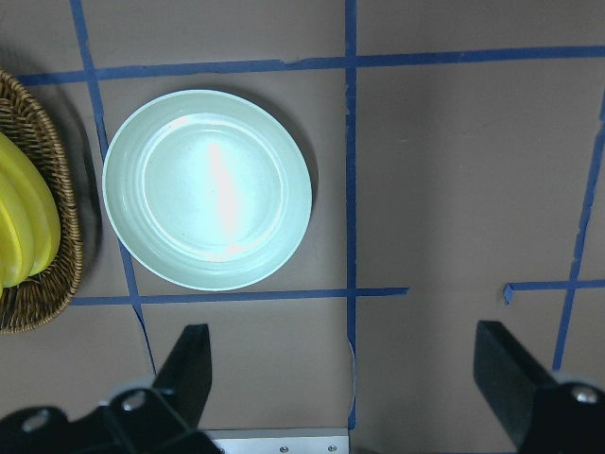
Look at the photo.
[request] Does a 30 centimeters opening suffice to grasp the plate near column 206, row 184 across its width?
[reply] Yes
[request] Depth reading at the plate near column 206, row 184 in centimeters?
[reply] 43
